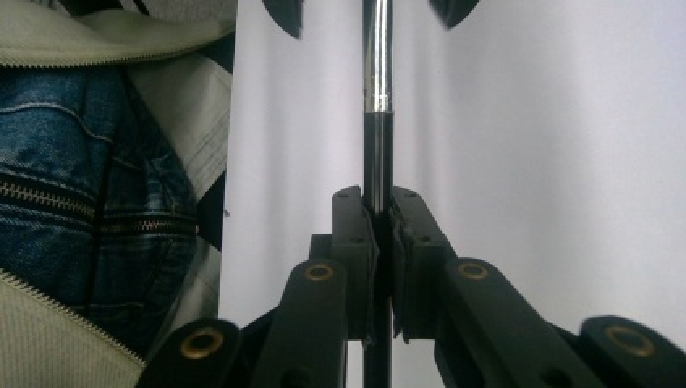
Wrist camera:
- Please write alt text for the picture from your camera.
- Black robot gripper jaws close around a slim black and silver rod over a white surface, with zipped denim and pale fabric to the left.
- how far is the spot at pixel (618, 76) from the spot located at (377, 152) in real life
(Unit: inches)
- 6.7 in.
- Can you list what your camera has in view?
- I can see my black gripper, a thin rod that's part black and part shiny metal, a white surface, blue denim with zips, and pale fabric with a zip.
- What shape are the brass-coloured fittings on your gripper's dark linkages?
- They are small round rings.
